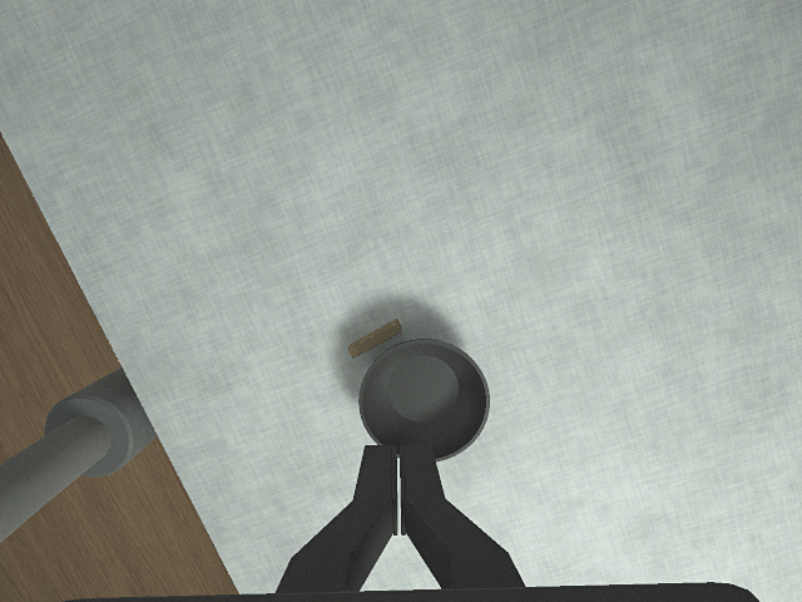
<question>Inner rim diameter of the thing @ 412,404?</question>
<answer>11cm</answer>
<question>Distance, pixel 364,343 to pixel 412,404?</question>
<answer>8cm</answer>
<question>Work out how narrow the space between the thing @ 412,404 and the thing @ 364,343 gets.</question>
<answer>1cm</answer>
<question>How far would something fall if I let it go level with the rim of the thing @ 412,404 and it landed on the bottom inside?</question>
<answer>3cm</answer>
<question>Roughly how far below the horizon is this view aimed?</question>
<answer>79 degrees</answer>
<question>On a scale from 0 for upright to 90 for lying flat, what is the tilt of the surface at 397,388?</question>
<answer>90 degrees</answer>
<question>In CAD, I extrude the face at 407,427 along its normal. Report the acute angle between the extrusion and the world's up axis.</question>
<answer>39 degrees</answer>
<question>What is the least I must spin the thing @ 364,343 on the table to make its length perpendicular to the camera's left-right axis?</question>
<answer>56 degrees</answer>
